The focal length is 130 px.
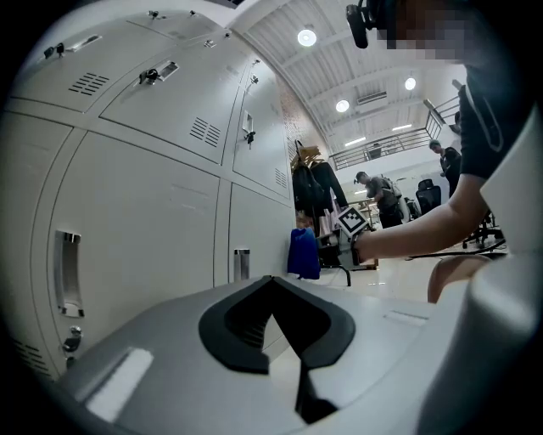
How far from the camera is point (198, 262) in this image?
0.189m

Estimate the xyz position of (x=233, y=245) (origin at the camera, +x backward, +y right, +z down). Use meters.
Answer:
(-0.253, -0.078, 0.058)

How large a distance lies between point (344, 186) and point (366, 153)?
1558 mm

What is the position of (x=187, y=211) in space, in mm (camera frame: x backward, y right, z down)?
(-192, -142, -10)

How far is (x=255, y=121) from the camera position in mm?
411

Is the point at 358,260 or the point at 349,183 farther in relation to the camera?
the point at 349,183

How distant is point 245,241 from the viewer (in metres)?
0.279

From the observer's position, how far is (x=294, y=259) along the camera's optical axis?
1.179 feet

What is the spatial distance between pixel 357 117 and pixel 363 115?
23.2cm

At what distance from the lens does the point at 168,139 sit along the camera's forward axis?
0.573ft

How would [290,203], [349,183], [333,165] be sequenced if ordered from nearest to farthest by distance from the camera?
[290,203] → [349,183] → [333,165]

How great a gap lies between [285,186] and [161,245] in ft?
1.378

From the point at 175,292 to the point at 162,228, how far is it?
98mm

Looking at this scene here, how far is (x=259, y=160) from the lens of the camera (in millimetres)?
379

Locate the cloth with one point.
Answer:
[302,251]

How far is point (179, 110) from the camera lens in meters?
0.191

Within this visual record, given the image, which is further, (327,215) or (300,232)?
(327,215)

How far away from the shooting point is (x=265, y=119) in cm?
48.1
